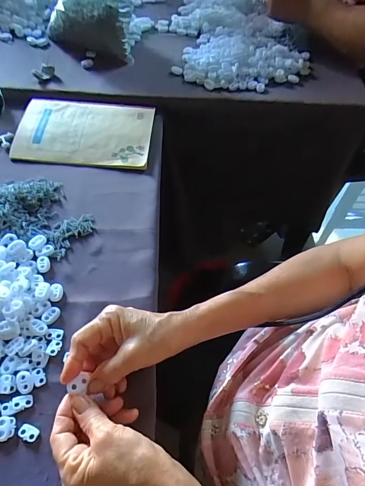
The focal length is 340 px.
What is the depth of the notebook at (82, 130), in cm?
55.2
